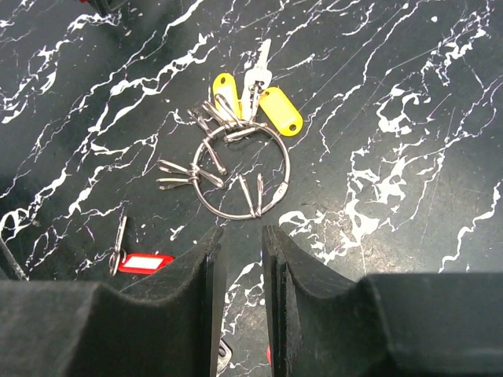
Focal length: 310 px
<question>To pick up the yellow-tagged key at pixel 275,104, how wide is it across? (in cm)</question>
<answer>2 cm</answer>
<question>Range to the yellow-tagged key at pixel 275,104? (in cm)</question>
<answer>26 cm</answer>
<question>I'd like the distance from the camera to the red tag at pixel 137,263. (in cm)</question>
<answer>25 cm</answer>
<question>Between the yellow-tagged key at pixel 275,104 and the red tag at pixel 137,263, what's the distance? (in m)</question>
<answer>0.17 m</answer>
